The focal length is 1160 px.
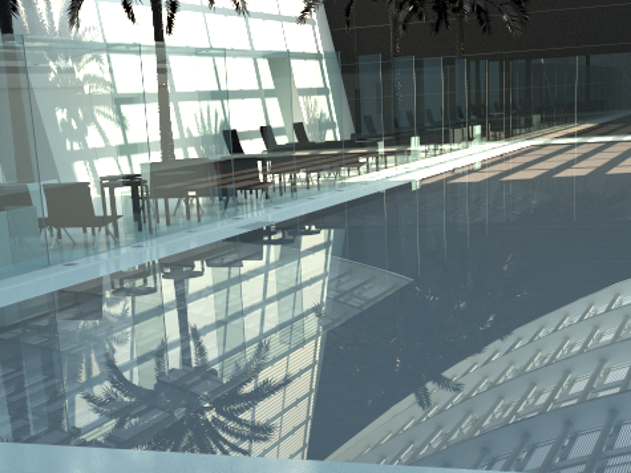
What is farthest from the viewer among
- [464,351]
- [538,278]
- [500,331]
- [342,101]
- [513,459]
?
[342,101]

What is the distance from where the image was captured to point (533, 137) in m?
41.5

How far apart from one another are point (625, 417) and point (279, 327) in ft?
12.5

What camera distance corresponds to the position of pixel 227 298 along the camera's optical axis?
1123 cm

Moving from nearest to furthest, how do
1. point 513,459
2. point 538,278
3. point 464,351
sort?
point 513,459 → point 464,351 → point 538,278

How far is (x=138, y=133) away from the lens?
16358 mm

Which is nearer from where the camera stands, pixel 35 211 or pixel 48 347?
pixel 48 347

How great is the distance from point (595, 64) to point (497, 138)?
4.25 m

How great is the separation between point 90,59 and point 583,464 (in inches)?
435

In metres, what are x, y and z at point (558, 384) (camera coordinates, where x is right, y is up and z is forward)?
(1.50, -0.91, 7.14)

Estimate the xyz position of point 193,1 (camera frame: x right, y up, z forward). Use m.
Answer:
(-3.45, 6.41, 34.23)

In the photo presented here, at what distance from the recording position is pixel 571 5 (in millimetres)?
41917

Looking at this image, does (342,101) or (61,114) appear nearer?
(61,114)

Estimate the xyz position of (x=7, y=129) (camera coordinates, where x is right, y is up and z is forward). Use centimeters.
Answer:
(-348, 118, 1344)

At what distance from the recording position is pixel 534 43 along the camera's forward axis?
4244cm

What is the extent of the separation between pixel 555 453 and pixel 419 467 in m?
0.70

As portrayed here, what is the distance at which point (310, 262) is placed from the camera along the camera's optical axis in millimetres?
13504

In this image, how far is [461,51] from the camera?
40164 millimetres

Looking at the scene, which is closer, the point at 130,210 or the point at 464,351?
the point at 464,351

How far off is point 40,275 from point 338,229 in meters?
5.03

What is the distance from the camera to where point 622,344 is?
819cm

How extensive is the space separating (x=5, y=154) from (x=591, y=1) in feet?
104

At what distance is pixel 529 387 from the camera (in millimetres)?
7115
